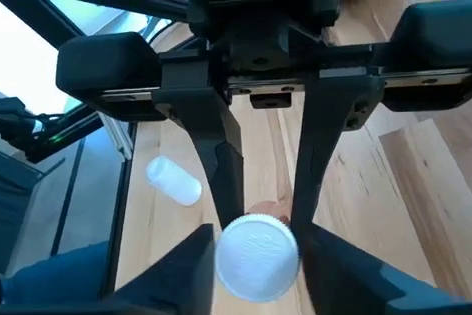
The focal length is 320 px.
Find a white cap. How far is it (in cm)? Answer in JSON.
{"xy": [257, 249], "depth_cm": 10.5}
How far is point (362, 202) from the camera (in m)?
0.270
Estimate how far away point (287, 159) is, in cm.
33.0
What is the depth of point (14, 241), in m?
2.165
